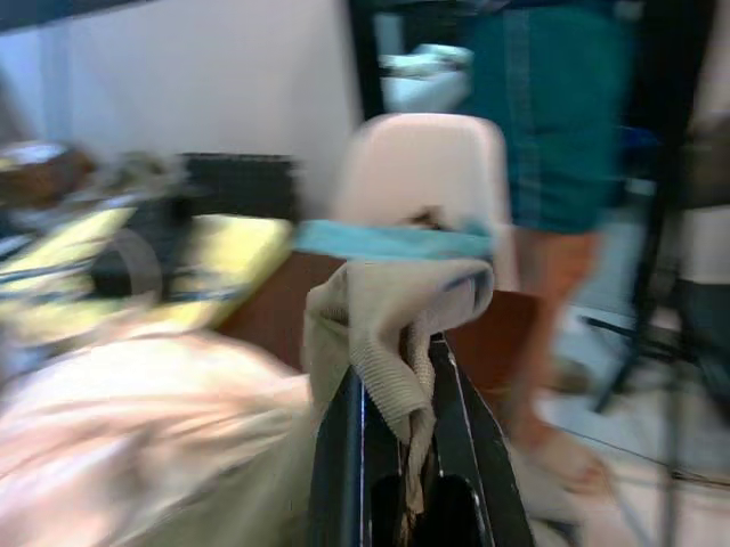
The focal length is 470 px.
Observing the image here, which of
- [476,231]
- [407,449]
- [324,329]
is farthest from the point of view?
[476,231]

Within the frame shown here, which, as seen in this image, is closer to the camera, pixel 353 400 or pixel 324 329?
pixel 353 400

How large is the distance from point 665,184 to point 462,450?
1.010 m

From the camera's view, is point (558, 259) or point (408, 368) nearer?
point (408, 368)

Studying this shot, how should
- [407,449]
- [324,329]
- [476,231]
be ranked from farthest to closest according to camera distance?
[476,231] → [324,329] → [407,449]

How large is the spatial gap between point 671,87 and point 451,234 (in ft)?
1.658

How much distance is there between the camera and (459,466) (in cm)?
6.7

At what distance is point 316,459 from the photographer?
6.9 cm

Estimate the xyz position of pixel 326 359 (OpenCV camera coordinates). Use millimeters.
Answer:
(-10, 21, 114)

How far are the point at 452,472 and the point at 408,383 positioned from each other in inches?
0.56

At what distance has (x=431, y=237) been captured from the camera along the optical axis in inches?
30.13

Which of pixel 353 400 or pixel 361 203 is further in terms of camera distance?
pixel 361 203

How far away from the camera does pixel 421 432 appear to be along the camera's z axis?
0.233 ft

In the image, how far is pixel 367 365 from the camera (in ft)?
0.251

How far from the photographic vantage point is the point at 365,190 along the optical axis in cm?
89.9

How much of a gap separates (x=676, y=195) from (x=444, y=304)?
3.321 feet

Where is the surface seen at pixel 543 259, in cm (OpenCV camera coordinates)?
(33.9, -2.6, 89.9)

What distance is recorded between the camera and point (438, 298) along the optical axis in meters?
0.093

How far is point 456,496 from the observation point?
67 millimetres

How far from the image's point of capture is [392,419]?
2.80 inches

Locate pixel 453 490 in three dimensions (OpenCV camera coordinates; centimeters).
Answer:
(1.2, 3.2, 6.7)
